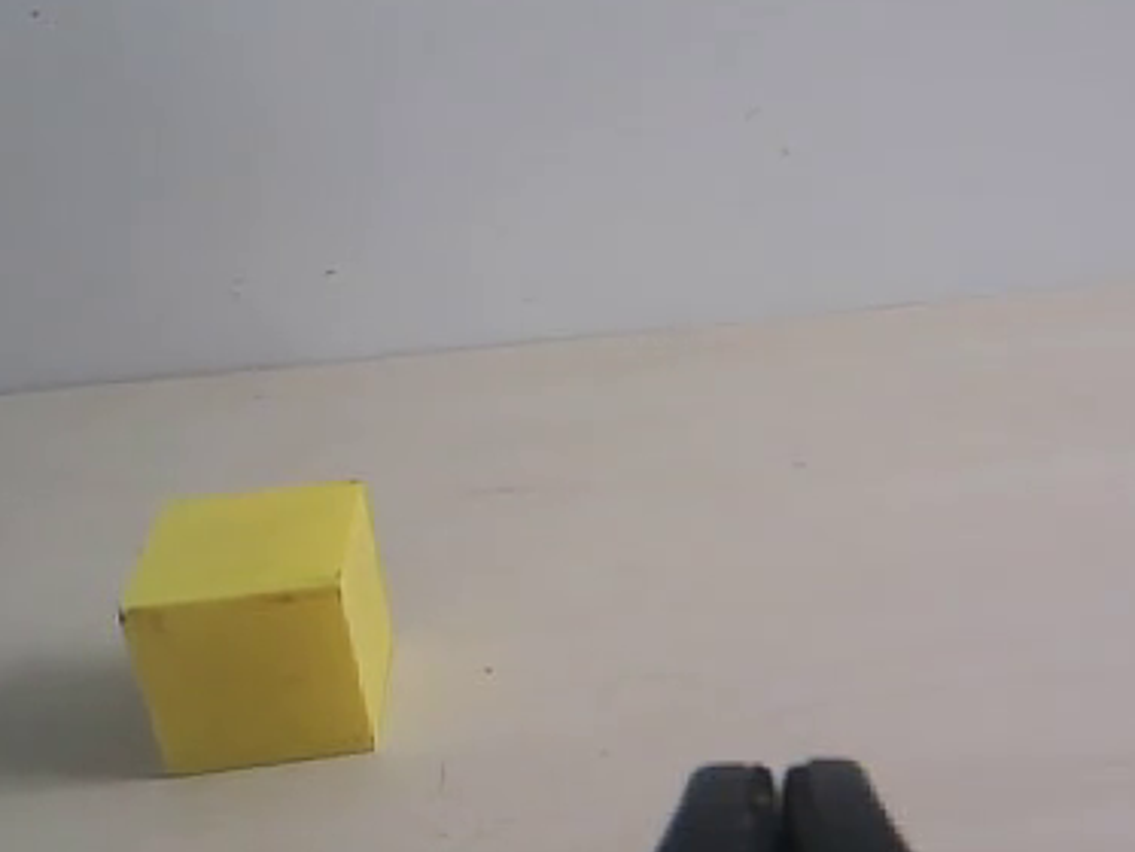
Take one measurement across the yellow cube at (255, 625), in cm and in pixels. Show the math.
Physical size ~ 7.3 cm
Edge pixels: (240, 495), (272, 764)
Size in the image = sqrt((272 - 240)**2 + (764 - 495)**2) = 271 px
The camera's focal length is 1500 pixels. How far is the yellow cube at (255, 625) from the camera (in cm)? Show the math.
Depth = focal length * physical size / size in the image = 1500 * 7.3 / 271 = 40.4 cm
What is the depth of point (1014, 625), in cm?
43.0
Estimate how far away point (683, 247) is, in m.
0.602
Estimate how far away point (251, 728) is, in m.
0.387
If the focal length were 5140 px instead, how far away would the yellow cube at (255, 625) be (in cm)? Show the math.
Depth = focal length * physical size / size in the image = 5140 * 7.3 / 271 = 138.5 cm
